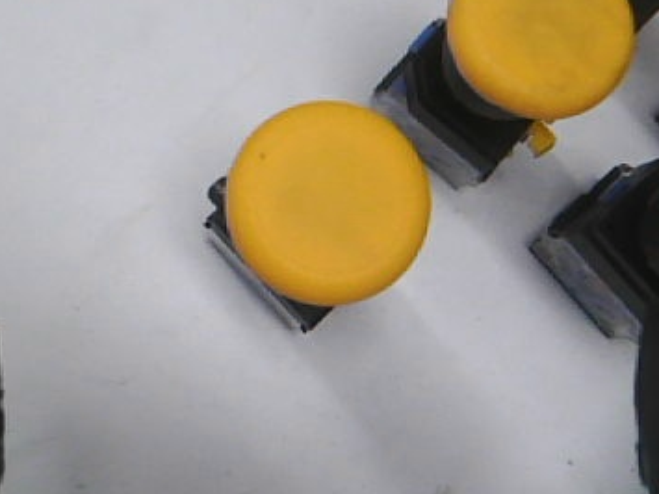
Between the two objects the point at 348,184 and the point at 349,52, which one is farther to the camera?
the point at 349,52

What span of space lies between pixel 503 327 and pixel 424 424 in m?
0.033

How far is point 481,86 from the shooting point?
177 millimetres

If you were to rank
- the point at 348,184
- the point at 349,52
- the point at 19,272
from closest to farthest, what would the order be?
the point at 348,184 → the point at 19,272 → the point at 349,52

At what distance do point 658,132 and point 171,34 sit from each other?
14.0 cm

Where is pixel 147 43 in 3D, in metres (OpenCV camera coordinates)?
(-0.049, -0.054, 0.240)

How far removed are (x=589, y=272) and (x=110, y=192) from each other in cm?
12.2

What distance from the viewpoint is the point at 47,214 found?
0.230 meters

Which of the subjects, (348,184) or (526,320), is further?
(526,320)

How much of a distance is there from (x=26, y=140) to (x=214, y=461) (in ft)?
0.308

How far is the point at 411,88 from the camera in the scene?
22.1 centimetres

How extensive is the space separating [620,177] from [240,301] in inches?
3.97

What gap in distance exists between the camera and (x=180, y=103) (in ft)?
0.785

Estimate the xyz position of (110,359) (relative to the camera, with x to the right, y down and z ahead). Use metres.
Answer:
(-0.054, 0.028, 0.228)

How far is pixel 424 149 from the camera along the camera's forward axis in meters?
0.238

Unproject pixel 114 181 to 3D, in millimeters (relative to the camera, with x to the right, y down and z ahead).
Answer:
(-56, -17, 234)

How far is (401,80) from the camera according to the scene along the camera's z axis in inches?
8.97

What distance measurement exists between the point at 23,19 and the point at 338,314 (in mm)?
114

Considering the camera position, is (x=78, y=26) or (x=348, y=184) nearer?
(x=348, y=184)

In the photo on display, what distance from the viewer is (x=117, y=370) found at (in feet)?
0.748

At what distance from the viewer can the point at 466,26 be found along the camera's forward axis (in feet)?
0.575

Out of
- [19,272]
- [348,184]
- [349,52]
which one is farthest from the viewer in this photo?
[349,52]

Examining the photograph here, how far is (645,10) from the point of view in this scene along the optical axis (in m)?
0.226
